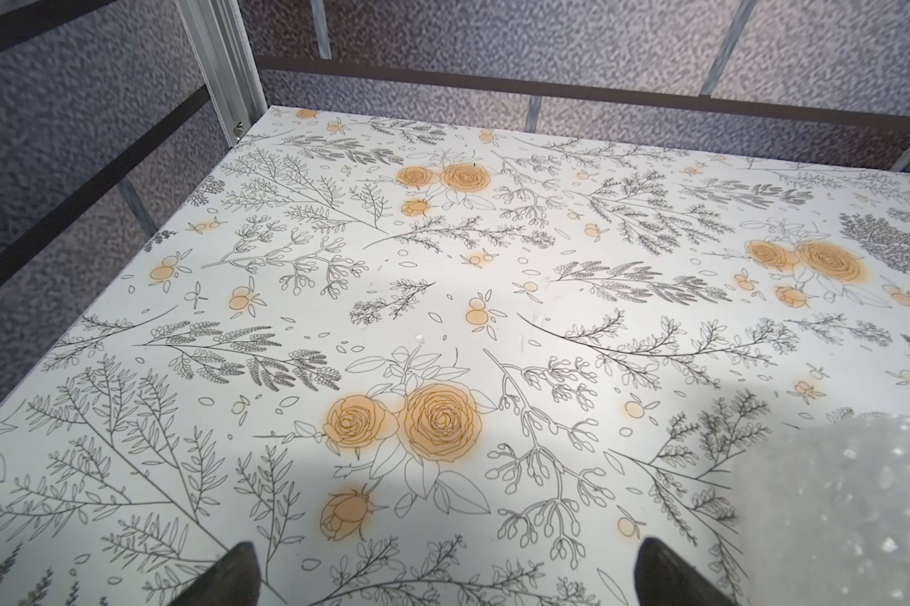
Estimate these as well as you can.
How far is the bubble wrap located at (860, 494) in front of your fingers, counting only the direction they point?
Still 0.7 in.

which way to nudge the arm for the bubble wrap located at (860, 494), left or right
Right, judging by the image.

